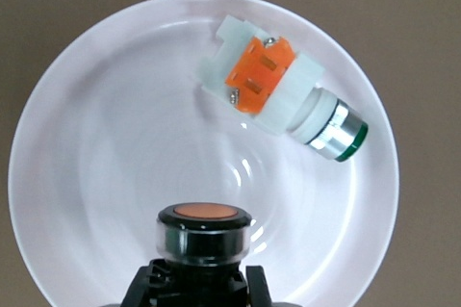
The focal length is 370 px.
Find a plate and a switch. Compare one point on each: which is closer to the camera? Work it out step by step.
Plate: pixel (89, 167), depth ≈ 18.4 cm
Switch: pixel (203, 241), depth ≈ 12.2 cm
Depths: 12.2 < 18.4
Closer: switch
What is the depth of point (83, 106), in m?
0.18
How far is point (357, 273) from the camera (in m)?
0.19
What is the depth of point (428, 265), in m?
0.21
